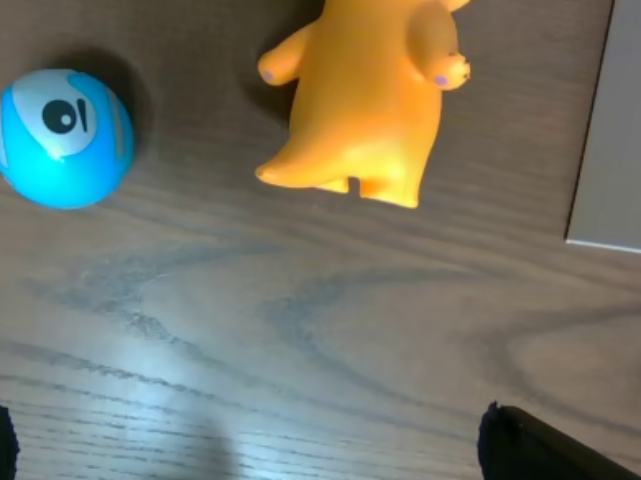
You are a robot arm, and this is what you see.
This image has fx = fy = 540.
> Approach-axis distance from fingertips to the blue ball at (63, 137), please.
131 mm
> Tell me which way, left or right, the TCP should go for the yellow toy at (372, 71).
right
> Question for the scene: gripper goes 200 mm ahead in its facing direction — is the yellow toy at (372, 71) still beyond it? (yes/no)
no
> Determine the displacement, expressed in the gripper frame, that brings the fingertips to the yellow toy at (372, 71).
right by 50 mm, then up by 42 mm, then forward by 143 mm
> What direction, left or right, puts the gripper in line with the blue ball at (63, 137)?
left
